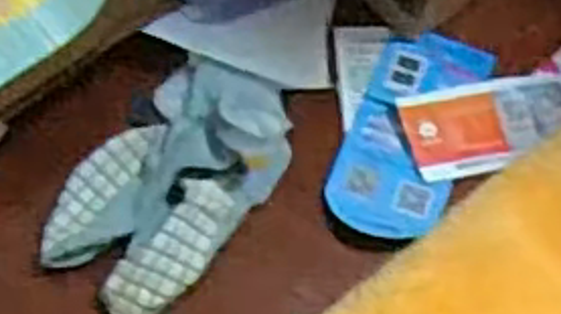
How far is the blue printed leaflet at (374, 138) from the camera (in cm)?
62.0
